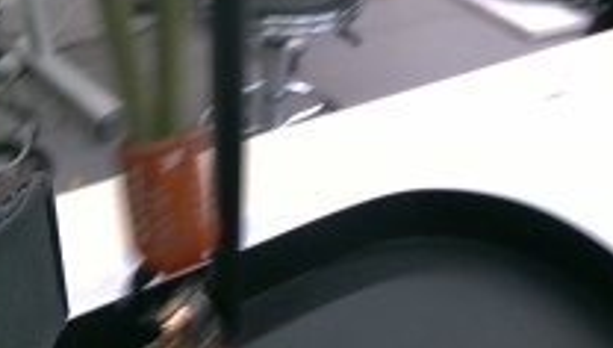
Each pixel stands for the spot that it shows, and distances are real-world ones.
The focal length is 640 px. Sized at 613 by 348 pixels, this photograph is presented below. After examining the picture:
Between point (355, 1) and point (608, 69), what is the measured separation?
64.5 centimetres

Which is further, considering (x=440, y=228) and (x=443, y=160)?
(x=443, y=160)

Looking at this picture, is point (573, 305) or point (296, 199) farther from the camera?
point (296, 199)

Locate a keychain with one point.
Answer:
(154, 92)

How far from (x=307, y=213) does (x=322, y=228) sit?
0.208 feet

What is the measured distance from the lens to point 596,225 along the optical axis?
324 millimetres

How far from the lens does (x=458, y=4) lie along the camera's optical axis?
8.180 ft

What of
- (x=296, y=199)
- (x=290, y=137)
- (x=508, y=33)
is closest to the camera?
(x=296, y=199)

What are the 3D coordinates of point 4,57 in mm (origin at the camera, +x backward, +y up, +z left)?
(-1778, 328, 850)

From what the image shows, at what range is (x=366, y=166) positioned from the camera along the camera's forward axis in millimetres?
370

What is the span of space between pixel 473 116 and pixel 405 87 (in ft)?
4.89

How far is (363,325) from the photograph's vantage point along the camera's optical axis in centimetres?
26.4

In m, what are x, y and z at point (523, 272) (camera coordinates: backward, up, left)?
(-0.292, -0.045, -0.099)

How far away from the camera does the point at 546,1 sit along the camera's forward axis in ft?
7.96

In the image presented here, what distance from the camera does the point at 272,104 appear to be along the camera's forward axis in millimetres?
1380

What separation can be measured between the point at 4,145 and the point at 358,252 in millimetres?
1356

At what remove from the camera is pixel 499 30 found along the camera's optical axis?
230.0 centimetres

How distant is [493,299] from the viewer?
11.01 inches
